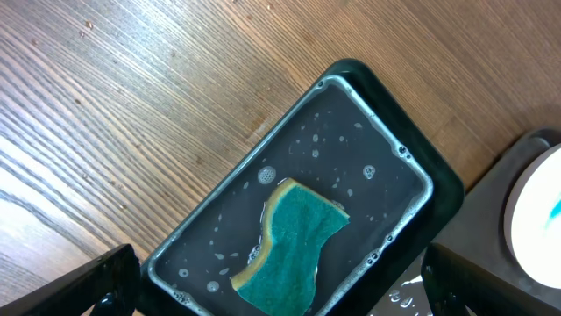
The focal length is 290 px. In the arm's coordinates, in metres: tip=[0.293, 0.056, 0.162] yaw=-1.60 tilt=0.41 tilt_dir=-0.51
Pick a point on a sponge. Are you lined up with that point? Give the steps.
Sponge: pixel (298, 241)
Where the gripper would land: (243, 177)
Offset right in the picture: about 0.047 m
Offset up in the picture: about -0.055 m
Picture right, in the arm's axes = (cos(yaw), sin(yaw)) = (cos(-1.60), sin(-1.60)) = (-0.029, -1.000)
Picture up, in the arm's axes = (-sin(yaw), cos(yaw)) = (1.000, -0.029)
Move = offset right * picture right + offset up * picture up = 0.047 * (-0.029, -1.000) + (-0.055) * (1.000, -0.029) = (-0.056, -0.045) m
Target = tip + move = (0.293, 0.056) + (-0.056, -0.045) = (0.237, 0.011) m
Length of the move = sqrt((-0.056)^2 + (-0.045)^2) = 0.072 m
Lined up (within 0.02 m)? 0.072 >= 0.02, so no
